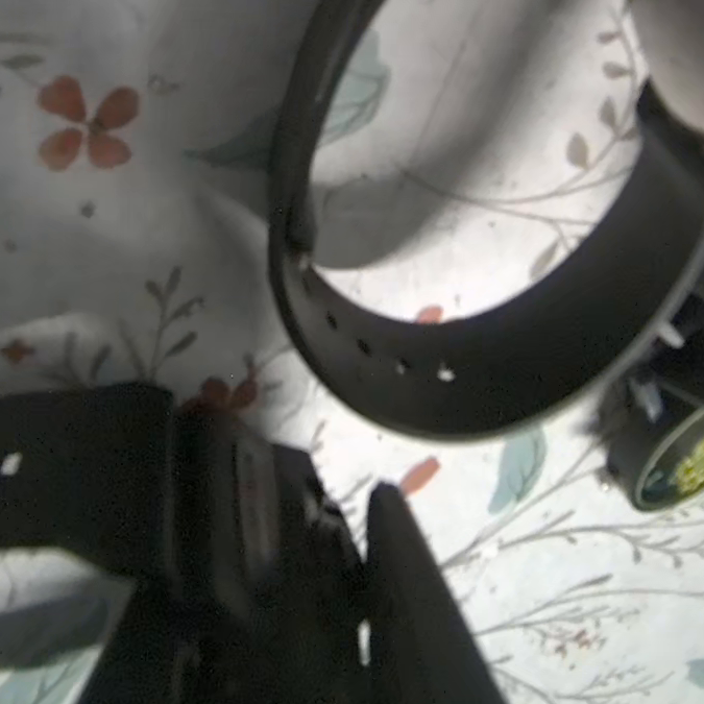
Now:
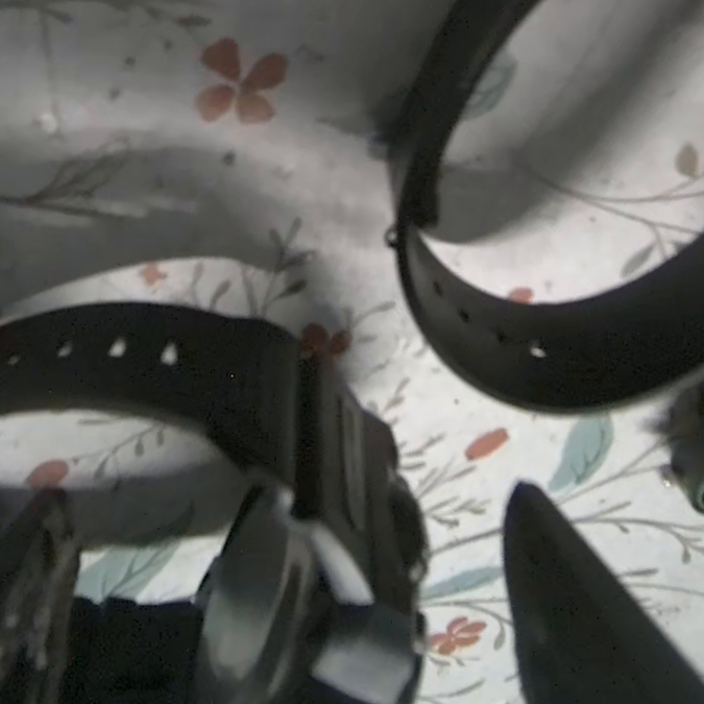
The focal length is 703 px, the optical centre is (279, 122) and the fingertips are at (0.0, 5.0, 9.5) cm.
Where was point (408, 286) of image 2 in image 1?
[292, 329]
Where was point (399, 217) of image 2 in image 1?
[272, 255]
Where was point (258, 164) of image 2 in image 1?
[122, 211]
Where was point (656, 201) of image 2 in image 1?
[553, 197]
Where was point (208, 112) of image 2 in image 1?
[55, 160]
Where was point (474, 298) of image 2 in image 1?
[375, 327]
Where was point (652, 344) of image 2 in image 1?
[558, 350]
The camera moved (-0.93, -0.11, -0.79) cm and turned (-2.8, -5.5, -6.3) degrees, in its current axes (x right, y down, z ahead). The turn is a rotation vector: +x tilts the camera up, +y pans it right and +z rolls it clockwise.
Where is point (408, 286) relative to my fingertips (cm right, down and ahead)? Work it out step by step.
Same point in image 1: (292, 329)
Lens distortion: small
With the camera's turn undone = (292, 329) rotated by (2.8, 5.5, 6.3) degrees = (338, 297)
Shift in x = 338 - 408 = -70 px
Pixels from centre = 338 - 279 = 59 px
Depth = (focal length * move right - pixels from centre * move ahead) / shift = (703 * (-0.93) - 59 * (-0.79)) / (-70) = (-653.79 - (-46.61)) / (-70) = -607.18 / (-70) = 8.7 cm
Right of the camera = (x - centre x) * depth / focal length = (408 - 279) * 8.7 / 703 = 1.6 cm
Down from the camera = (y - centre y) * depth / focal length = (286 - 122) * 8.7 / 703 = 2.0 cm
From the fingertips = (right, down, depth) - fingertips = (1.6, 2.0, 8.7) - (0.0, 5.0, 9.5) = (1.6, -3.0, -0.8) cm
Between the fingers? no
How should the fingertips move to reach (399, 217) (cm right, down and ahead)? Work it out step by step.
Same point in image 1: (272, 255)
Lens distortion: small
With the camera's turn undone = (272, 255) rotated by (2.8, 5.5, 6.3) degrees = (327, 222)
Shift in x = 327 - 399 = -72 px
Pixels from centre = 327 - 279 = 48 px
Depth = (focal length * move right - pixels from centre * move ahead) / shift = (703 * (-0.93) - 48 * (-0.79)) / (-72) = (-653.79 - (-37.92)) / (-72) = -615.87 / (-72) = 8.6 cm
Right of the camera = (x - centre x) * depth / focal length = (399 - 279) * 8.6 / 703 = 1.5 cm
Down from the camera = (y - centre y) * depth / focal length = (217 - 122) * 8.6 / 703 = 1.2 cm
From the fingertips = (right, down, depth) - fingertips = (1.5, 1.2, 8.6) - (0.0, 5.0, 9.5) = (1.5, -3.8, -0.9) cm
Between the fingers? no
